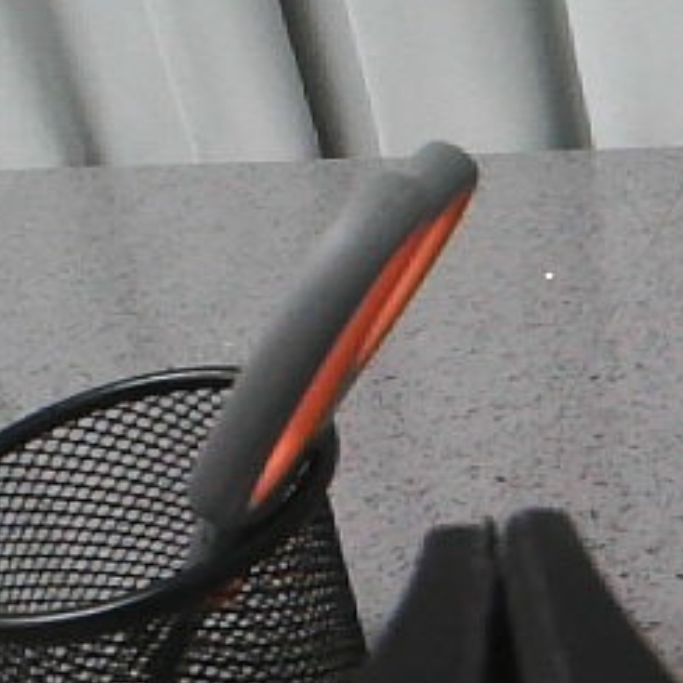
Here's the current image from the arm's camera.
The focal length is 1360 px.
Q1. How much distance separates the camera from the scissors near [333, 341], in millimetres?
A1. Approximately 199 mm.

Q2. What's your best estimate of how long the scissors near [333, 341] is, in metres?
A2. Approximately 0.071 m.

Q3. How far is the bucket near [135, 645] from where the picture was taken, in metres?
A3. Approximately 0.240 m.

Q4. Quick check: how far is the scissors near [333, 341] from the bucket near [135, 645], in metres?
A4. Approximately 0.080 m.

